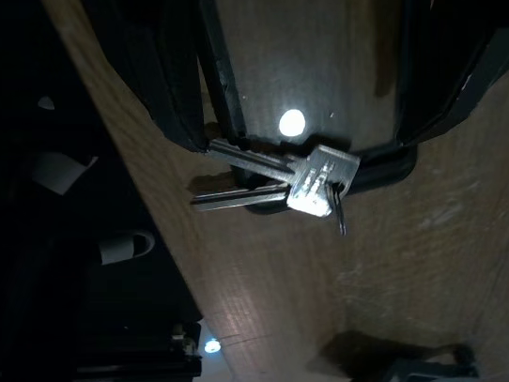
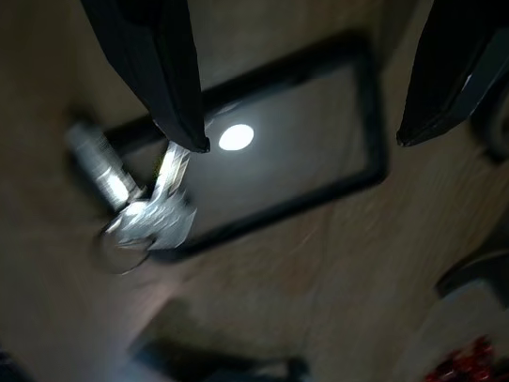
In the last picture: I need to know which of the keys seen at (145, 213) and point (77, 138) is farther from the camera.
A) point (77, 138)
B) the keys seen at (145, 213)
B) the keys seen at (145, 213)
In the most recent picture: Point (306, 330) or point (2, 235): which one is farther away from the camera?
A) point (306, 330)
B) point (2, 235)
A) point (306, 330)
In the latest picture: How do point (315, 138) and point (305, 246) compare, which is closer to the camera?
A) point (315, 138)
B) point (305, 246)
A) point (315, 138)
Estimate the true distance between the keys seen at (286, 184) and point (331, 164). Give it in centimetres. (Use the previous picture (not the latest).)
1.8 cm
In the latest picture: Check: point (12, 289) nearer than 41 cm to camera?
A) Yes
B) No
A) Yes
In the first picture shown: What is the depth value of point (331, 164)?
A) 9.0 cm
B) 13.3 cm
B) 13.3 cm
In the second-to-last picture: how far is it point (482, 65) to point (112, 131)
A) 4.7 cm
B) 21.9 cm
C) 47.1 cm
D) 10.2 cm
D) 10.2 cm
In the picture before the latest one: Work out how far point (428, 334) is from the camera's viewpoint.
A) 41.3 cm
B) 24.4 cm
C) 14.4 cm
B) 24.4 cm
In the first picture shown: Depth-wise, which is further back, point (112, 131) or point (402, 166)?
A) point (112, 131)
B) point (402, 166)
B) point (402, 166)
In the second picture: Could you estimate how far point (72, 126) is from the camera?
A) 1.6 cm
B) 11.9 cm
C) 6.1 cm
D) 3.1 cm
B) 11.9 cm
